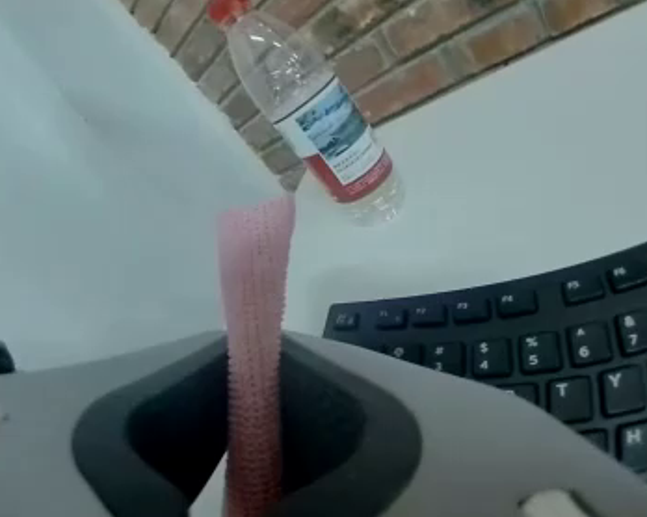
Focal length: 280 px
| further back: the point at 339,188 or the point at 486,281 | the point at 339,188 |
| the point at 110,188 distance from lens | 31.3 cm |
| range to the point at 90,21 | 25.0 cm |
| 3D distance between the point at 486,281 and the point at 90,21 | 61.5 cm |
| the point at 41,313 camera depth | 27.8 cm |
